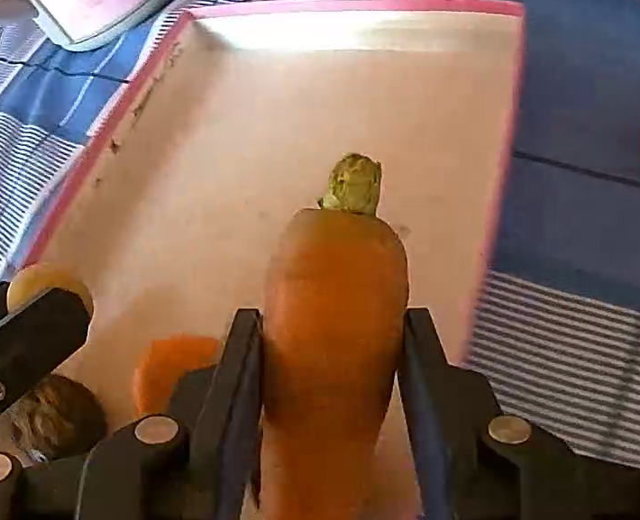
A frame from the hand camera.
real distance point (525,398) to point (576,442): 2.3 centimetres
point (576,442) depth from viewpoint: 15.5 centimetres
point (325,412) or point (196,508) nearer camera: point (196,508)
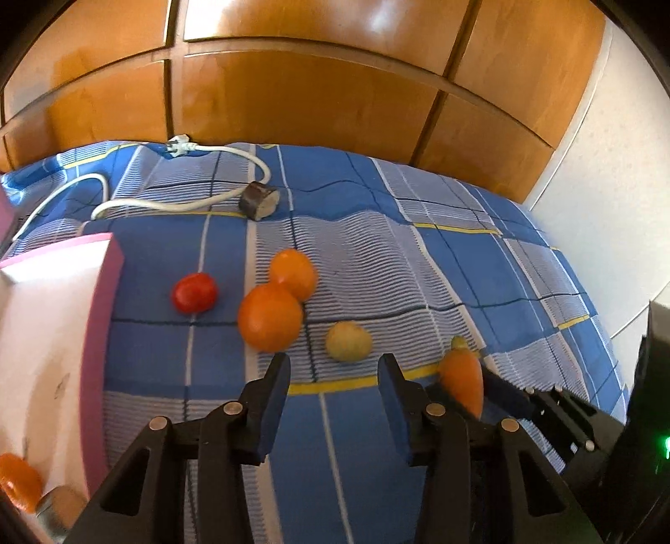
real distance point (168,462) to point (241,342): 10.1 centimetres
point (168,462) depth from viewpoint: 5.1 centimetres
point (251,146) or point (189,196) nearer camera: point (189,196)
